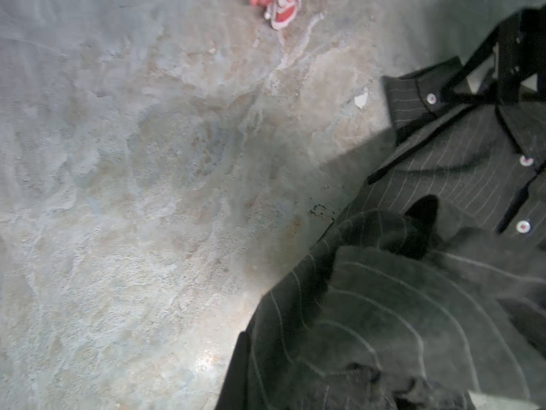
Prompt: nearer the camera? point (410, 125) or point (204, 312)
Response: point (204, 312)

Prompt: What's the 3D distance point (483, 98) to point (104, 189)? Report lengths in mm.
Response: 416 mm

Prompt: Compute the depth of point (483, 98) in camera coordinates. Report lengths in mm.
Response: 262 mm

